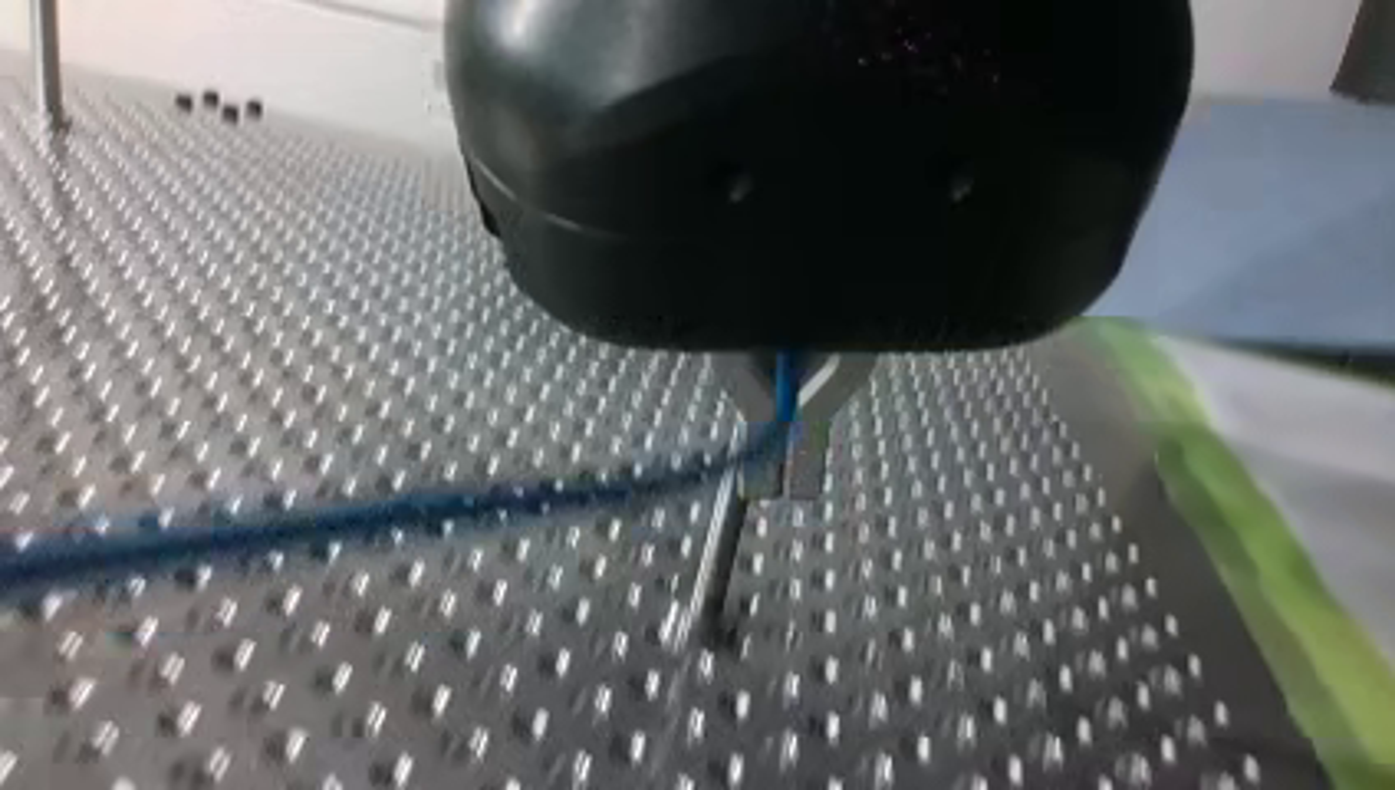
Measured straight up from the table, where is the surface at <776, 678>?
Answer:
0.0 cm.
